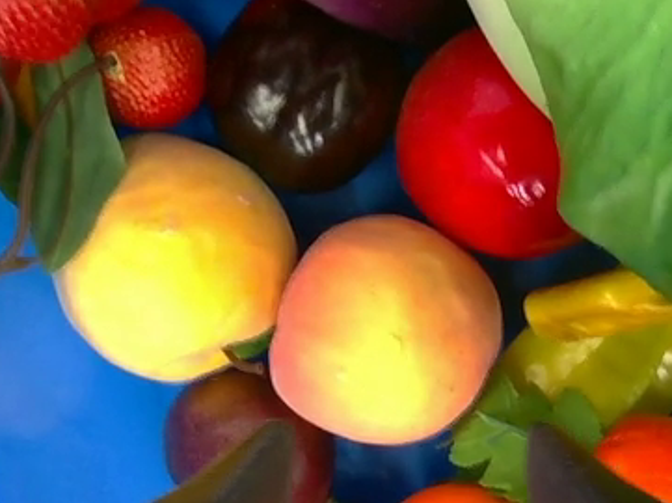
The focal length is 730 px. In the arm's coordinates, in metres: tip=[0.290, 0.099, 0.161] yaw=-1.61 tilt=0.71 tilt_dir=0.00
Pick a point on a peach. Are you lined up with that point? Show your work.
Peach: at (380, 326)
Going straight down, the gripper lands at: (417, 375)
Offset right in the picture ~ -0.011 m
Offset up in the picture ~ 0.015 m
Picture right, in the arm's axes = (cos(yaw), sin(yaw)) = (cos(-1.61), sin(-1.61)) = (-0.039, -0.999)
Picture up, in the arm's axes = (-sin(yaw), cos(yaw)) = (0.999, -0.039)
Move = offset right * picture right + offset up * picture up = -0.011 * (-0.039, -0.999) + 0.015 * (0.999, -0.039) = (0.015, 0.010) m
Target = tip + move = (0.290, 0.099) + (0.015, 0.010) = (0.305, 0.109) m
Length of the move = sqrt(0.015**2 + 0.010**2) = 0.018 m
Lined up (within 0.02 m)? 0.018 < 0.02, so yes
